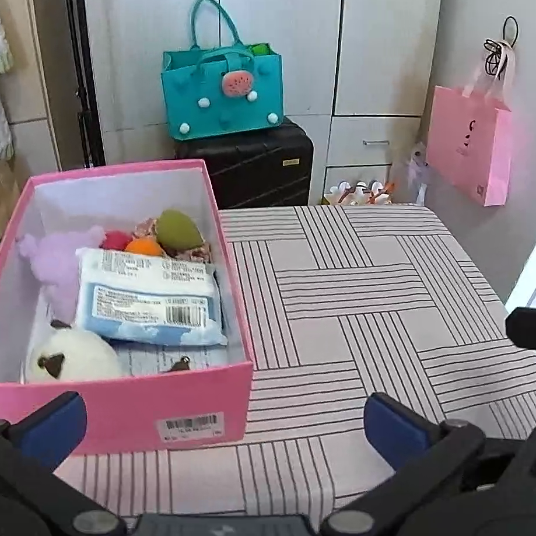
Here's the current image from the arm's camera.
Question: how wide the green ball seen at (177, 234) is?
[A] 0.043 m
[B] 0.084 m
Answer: [A]

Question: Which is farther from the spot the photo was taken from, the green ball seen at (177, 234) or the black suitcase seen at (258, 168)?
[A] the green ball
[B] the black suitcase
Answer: [B]

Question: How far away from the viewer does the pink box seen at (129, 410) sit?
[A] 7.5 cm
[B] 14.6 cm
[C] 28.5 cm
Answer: [C]

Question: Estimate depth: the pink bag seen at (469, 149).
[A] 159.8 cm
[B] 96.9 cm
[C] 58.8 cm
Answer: [B]

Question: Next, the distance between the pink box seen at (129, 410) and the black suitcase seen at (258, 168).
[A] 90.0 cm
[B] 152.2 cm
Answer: [A]

